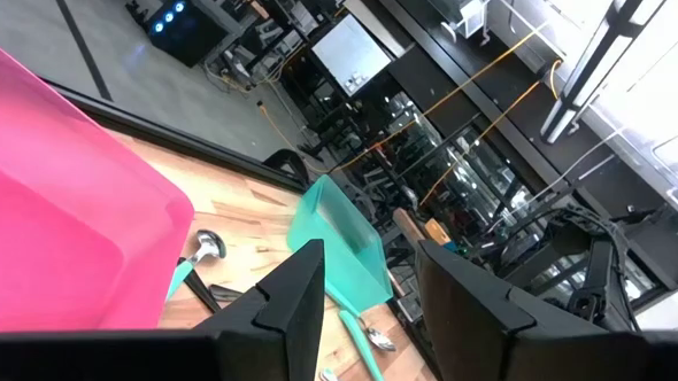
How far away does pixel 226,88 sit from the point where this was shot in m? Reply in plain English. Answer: Roughly 3.83 meters from the viewpoint.
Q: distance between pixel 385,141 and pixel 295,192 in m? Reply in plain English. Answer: roughly 3.79 meters
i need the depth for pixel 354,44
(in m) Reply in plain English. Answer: Roughly 4.87 meters.
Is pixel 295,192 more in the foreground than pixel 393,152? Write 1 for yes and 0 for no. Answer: 1
